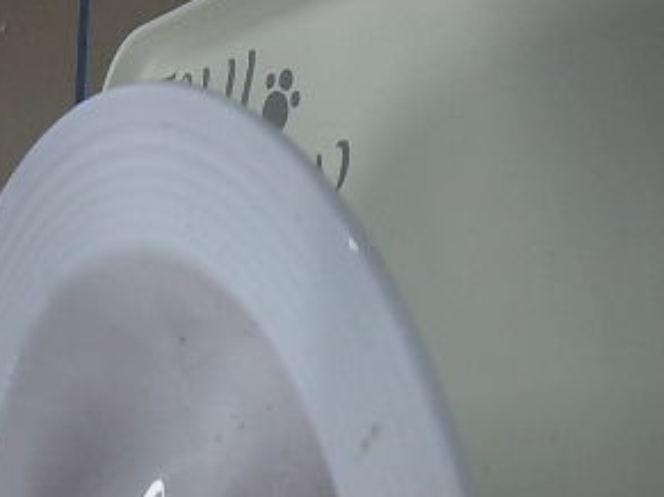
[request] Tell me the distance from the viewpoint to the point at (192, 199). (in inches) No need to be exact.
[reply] 7
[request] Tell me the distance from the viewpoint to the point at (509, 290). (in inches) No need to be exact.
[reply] 10
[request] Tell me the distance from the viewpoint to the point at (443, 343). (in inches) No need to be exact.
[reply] 10
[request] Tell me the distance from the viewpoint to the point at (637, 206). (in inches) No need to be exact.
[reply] 9
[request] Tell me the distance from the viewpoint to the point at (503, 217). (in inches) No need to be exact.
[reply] 10
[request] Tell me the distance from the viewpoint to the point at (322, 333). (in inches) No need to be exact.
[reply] 6
